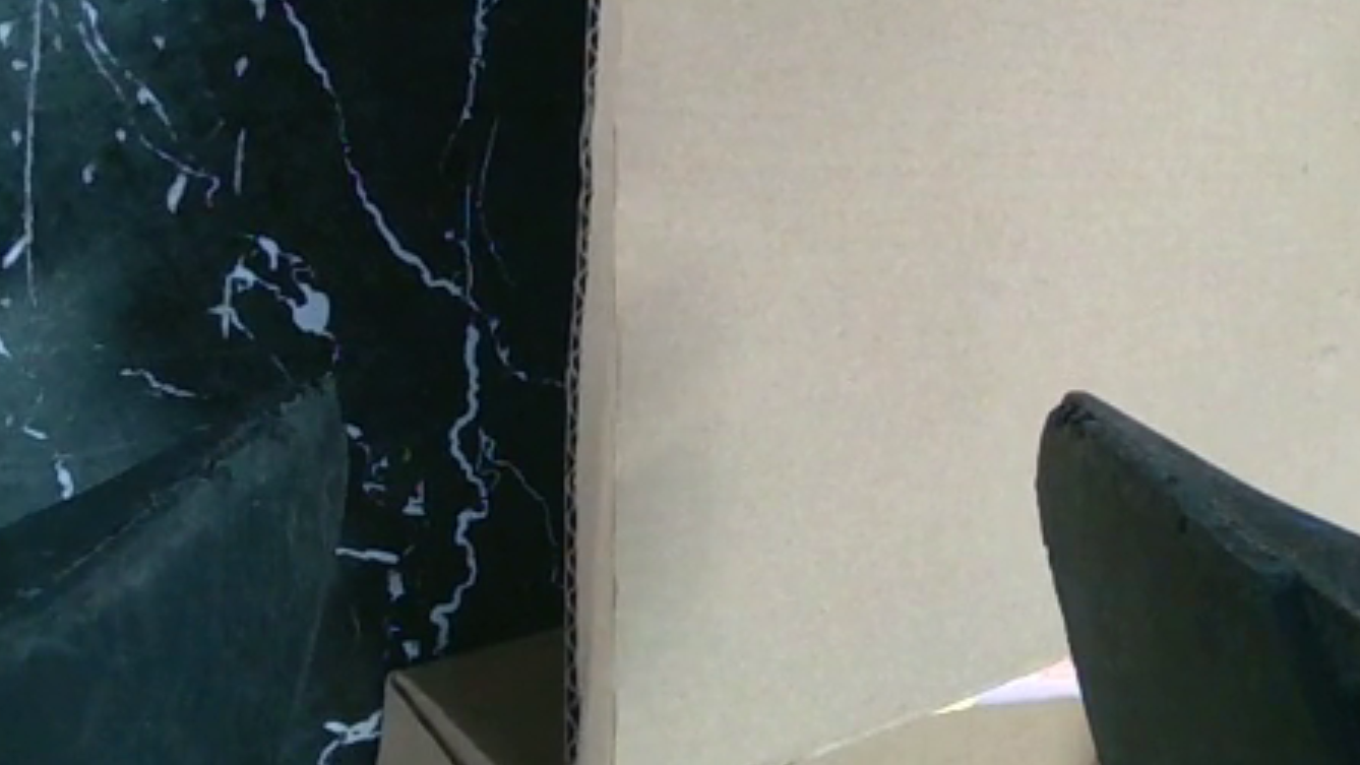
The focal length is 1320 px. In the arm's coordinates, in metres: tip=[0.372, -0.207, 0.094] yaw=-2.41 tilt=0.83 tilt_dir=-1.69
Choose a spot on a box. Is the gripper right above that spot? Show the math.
Box: pixel (1123, 65)
Where the gripper would land: (387, 231)
Gap right in the picture ~ 0.139 m
Gap up in the picture ~ 0.012 m
Picture right, in the arm's axes = (cos(yaw), sin(yaw)) = (cos(-2.41), sin(-2.41)) = (-0.744, -0.668)
Picture up, in the arm's axes = (-sin(yaw), cos(yaw)) = (0.668, -0.744)
Move = gap right * picture right + gap up * picture up = 0.139 * (-0.744, -0.668) + 0.012 * (0.668, -0.744) = (-0.095, -0.102) m
Target = tip + move = (0.372, -0.207) + (-0.095, -0.102) = (0.277, -0.309) m
Length of the move = sqrt((-0.095)**2 + (-0.102)**2) = 0.139 m
Lined up (within 0.02 m)? 0.139 >= 0.02, so no
